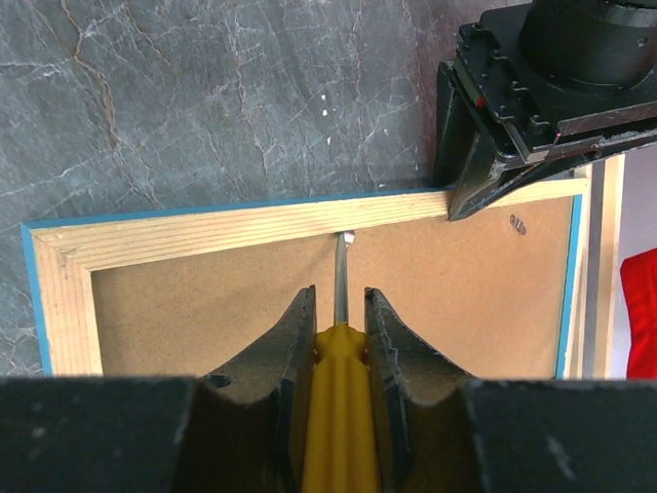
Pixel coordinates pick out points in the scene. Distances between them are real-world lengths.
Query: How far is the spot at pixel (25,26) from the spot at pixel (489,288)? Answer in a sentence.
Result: The spot at pixel (489,288) lies at a distance from the spot at pixel (25,26) of about 30 cm.
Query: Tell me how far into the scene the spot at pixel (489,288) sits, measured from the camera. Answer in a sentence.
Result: The depth of the spot at pixel (489,288) is 33 cm.
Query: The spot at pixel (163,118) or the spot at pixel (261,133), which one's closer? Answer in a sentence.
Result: Between the spot at pixel (261,133) and the spot at pixel (163,118), the one more in the foreground is the spot at pixel (163,118).
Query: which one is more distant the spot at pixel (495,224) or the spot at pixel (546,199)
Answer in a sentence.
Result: For the spot at pixel (495,224) versus the spot at pixel (546,199), the deeper object is the spot at pixel (546,199).
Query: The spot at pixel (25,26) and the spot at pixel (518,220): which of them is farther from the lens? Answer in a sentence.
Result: As for the spot at pixel (25,26) and the spot at pixel (518,220), the farther away is the spot at pixel (518,220).
